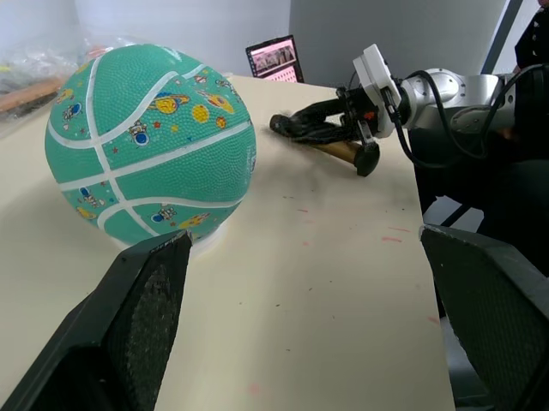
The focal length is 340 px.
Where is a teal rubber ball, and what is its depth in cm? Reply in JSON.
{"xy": [150, 145], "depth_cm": 21.8}
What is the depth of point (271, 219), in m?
0.364
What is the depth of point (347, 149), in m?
0.442
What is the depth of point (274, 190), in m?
0.410
